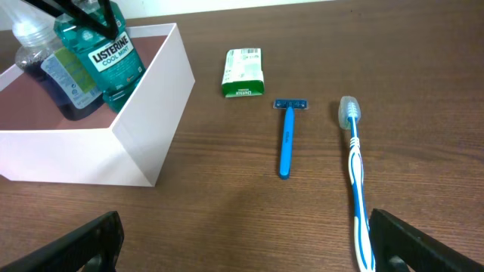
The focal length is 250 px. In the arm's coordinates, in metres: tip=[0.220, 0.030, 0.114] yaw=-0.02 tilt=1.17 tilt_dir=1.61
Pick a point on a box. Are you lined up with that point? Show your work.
Box: at (107, 148)
Where the gripper would land if it went straight down: below the image
Gap right in the image ≈ -0.125 m
Gap up in the image ≈ 0.097 m
Image right, in the arm's axes = (cos(yaw), sin(yaw)) = (cos(-0.02), sin(-0.02)) = (1.000, -0.020)
Image up, in the arm's axes = (-sin(yaw), cos(yaw)) = (0.020, 1.000)
Move = gap right × image right + gap up × image up = -0.125 × (1.000, -0.020) + 0.097 × (0.020, 1.000) = (-0.123, 0.100) m
Goal = tip + move = (0.220, 0.030) + (-0.123, 0.100) = (0.097, 0.130) m
Length of the move = √((-0.123)² + 0.100²) = 0.159 m
Lined up (within 0.02 m)? 0.159 ≥ 0.02, so no
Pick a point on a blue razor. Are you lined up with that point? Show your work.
Blue razor: at (290, 104)
Where the gripper would land if it went straight down: below the image
Gap right in the image ≈ 0.047 m
Gap up in the image ≈ 0.200 m
Image right, in the arm's axes = (cos(yaw), sin(yaw)) = (cos(-0.02), sin(-0.02)) = (1.000, -0.020)
Image up, in the arm's axes = (-sin(yaw), cos(yaw)) = (0.020, 1.000)
Move = gap right × image right + gap up × image up = 0.047 × (1.000, -0.020) + 0.200 × (0.020, 1.000) = (0.051, 0.199) m
Goal = tip + move = (0.220, 0.030) + (0.051, 0.199) = (0.271, 0.229) m
Length of the move = √(0.051² + 0.199²) = 0.205 m
Lined up (within 0.02 m)? 0.205 ≥ 0.02, so no
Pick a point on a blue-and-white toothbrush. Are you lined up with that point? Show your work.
Blue-and-white toothbrush: at (350, 112)
Where the gripper would land if it went straight down: below the image
Gap right in the image ≈ 0.108 m
Gap up in the image ≈ 0.161 m
Image right, in the arm's axes = (cos(yaw), sin(yaw)) = (cos(-0.02), sin(-0.02)) = (1.000, -0.020)
Image up, in the arm's axes = (-sin(yaw), cos(yaw)) = (0.020, 1.000)
Move = gap right × image right + gap up × image up = 0.108 × (1.000, -0.020) + 0.161 × (0.020, 1.000) = (0.111, 0.159) m
Goal = tip + move = (0.220, 0.030) + (0.111, 0.159) = (0.331, 0.189) m
Length of the move = √(0.111² + 0.159²) = 0.194 m
Lined up (within 0.02 m)? 0.194 ≥ 0.02, so no
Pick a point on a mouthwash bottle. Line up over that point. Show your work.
Mouthwash bottle: at (110, 59)
Where the gripper would land if it went straight down: below the image
Gap right in the image ≈ -0.168 m
Gap up in the image ≈ 0.231 m
Image right, in the arm's axes = (cos(yaw), sin(yaw)) = (cos(-0.02), sin(-0.02)) = (1.000, -0.020)
Image up, in the arm's axes = (-sin(yaw), cos(yaw)) = (0.020, 1.000)
Move = gap right × image right + gap up × image up = -0.168 × (1.000, -0.020) + 0.231 × (0.020, 1.000) = (-0.163, 0.234) m
Goal = tip + move = (0.220, 0.030) + (-0.163, 0.234) = (0.057, 0.264) m
Length of the move = √((-0.163)² + 0.234²) = 0.285 m
Already lined up (within 0.02 m)? 0.285 ≥ 0.02, so no
